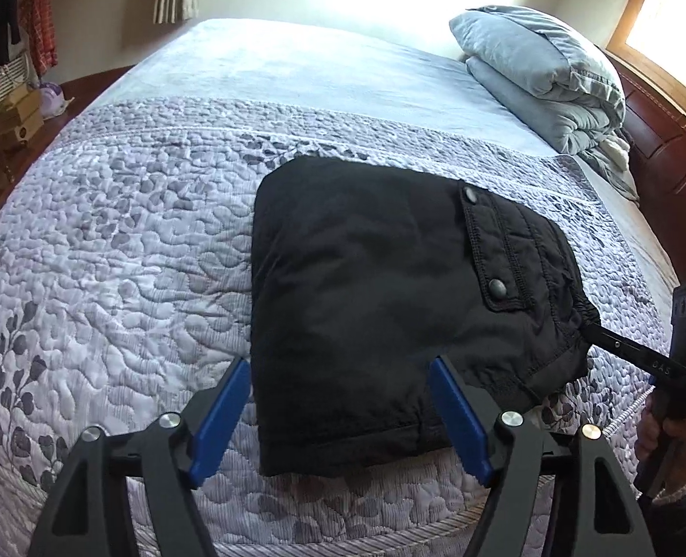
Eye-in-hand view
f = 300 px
Question: Distance of pixel (130, 395) from the lens?
Answer: Around 15.0 centimeters

Question: Figure out whether pixel (413, 236) or pixel (325, 354) is nearer the camera.
Answer: Pixel (325, 354)

Question: camera distance: pixel (146, 414) less than the grey-and-lilac quilted bedspread seen at (111, 261)? Reply YES or NO.
Answer: YES

Question: How far does the camera sit from the gathered elastic waistband seen at (586, 308)?
Answer: Around 21.3 centimeters

Question: In this picture, how far from the camera is pixel (500, 272)?
Answer: Around 20.2 centimeters

Question: In this picture, how far from the camera is pixel (478, 129)?
Answer: Around 59.3 centimeters

Question: Estimate how far from the lens pixel (131, 445) is.
Answer: Around 6.1 centimeters

